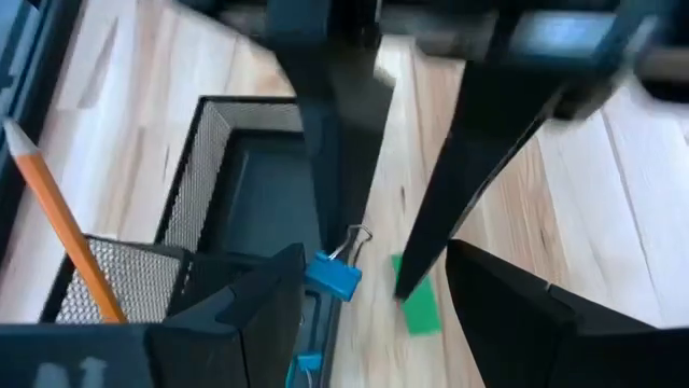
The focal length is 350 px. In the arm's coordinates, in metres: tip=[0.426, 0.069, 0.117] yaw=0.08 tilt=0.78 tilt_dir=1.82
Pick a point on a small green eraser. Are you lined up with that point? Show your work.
Small green eraser: pixel (420, 307)
Where the gripper would land if it went straight down: (394, 305)
Gap right in the picture ≈ 0.016 m
Gap up in the picture ≈ -0.002 m
Picture right, in the arm's axes = (cos(yaw), sin(yaw)) = (cos(0.08), sin(0.08)) = (0.997, 0.080)
Picture up, in the arm's axes = (-sin(yaw), cos(yaw)) = (-0.080, 0.997)
Move = gap right × picture right + gap up × picture up = 0.016 × (0.997, 0.080) + (-0.002) × (-0.080, 0.997) = (0.016, -0.001) m
Goal = tip + move = (0.426, 0.069) + (0.016, -0.001) = (0.442, 0.068) m
Distance to move = √(0.016² + (-0.001)²) = 0.016 m
Lined up (within 0.02 m)? 0.016 < 0.02, so yes
